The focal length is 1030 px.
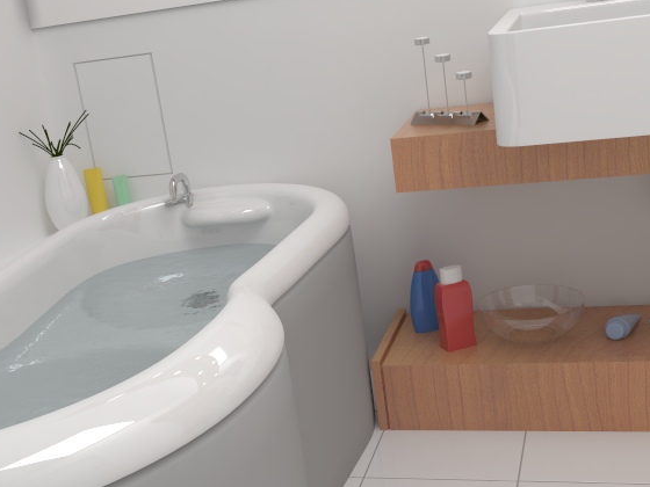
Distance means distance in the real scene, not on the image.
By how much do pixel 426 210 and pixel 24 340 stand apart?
109cm

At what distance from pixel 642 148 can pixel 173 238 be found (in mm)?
1188

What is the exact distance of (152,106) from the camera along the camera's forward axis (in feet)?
9.14

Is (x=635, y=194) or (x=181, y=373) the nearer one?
(x=181, y=373)

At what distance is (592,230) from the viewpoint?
8.52 ft

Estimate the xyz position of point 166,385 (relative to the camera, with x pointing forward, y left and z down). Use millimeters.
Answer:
(1251, 195, 175)

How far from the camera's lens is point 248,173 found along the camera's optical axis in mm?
2775

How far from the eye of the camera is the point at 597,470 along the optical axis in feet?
7.23

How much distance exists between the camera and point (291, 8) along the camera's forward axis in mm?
2614

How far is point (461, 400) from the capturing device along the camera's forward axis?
2.43 meters

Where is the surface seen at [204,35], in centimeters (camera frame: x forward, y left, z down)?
(269, 32, -55)

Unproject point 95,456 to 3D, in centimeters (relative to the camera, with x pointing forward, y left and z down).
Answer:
(115, 26, 24)

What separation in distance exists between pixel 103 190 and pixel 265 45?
0.63 meters

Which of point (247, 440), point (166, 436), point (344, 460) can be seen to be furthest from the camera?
point (344, 460)

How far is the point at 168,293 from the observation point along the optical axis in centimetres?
232

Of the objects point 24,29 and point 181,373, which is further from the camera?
point 24,29

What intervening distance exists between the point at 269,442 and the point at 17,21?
5.79ft

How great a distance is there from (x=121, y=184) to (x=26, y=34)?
1.59 feet

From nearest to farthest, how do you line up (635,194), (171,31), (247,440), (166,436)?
(166,436) < (247,440) < (635,194) < (171,31)

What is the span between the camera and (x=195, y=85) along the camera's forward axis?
2737mm

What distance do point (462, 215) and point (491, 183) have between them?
1.35 feet

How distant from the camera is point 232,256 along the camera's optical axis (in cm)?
257

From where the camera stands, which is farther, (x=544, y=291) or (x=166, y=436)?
(x=544, y=291)
